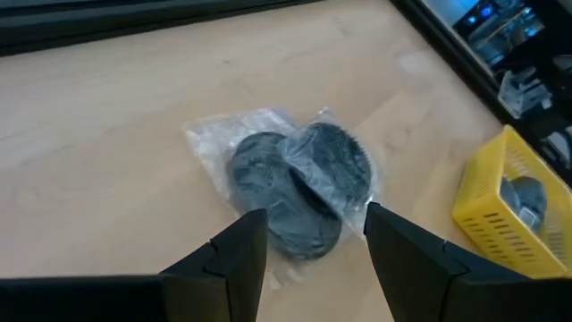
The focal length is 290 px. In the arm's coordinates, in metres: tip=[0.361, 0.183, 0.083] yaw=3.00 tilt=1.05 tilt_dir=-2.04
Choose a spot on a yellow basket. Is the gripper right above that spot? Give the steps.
Yellow basket: pixel (534, 255)
Going straight down, the gripper lands at: (236, 269)
Offset right in the picture ≈ 0.251 m
Offset up in the picture ≈ 0.031 m
Picture right, in the arm's axes = (cos(yaw), sin(yaw)) = (cos(3.00), sin(3.00)) = (-0.990, 0.141)
Picture up, in the arm's axes = (-sin(yaw), cos(yaw)) = (-0.141, -0.990)
Move = offset right · picture right + offset up · picture up = 0.251 · (-0.990, 0.141) + 0.031 · (-0.141, -0.990) = (-0.253, 0.005) m
Goal = tip + move = (0.361, 0.183) + (-0.253, 0.005) = (0.108, 0.188) m
Length of the move = √((-0.253)² + 0.005²) = 0.253 m
Lined up (within 0.02 m)? 0.253 ≥ 0.02, so no
